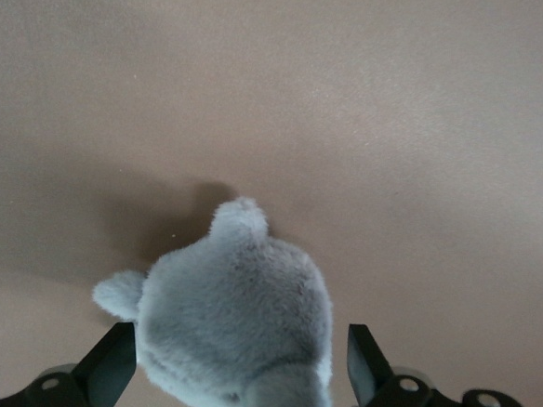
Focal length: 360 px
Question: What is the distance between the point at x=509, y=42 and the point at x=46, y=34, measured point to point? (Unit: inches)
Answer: Best guess: 8.4 inches.

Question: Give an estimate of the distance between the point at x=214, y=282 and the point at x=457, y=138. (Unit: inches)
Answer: Approximately 5.8 inches.

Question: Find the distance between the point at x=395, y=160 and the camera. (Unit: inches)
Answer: About 7.6 inches.

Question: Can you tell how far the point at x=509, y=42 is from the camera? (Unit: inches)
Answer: The camera is 7.1 inches from the point at x=509, y=42.

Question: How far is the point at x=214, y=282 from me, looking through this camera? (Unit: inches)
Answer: 5.8 inches or so.

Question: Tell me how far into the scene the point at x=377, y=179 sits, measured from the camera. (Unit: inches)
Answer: 7.7 inches, roughly.

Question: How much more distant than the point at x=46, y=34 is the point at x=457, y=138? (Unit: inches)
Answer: Depth difference is 1.9 inches.

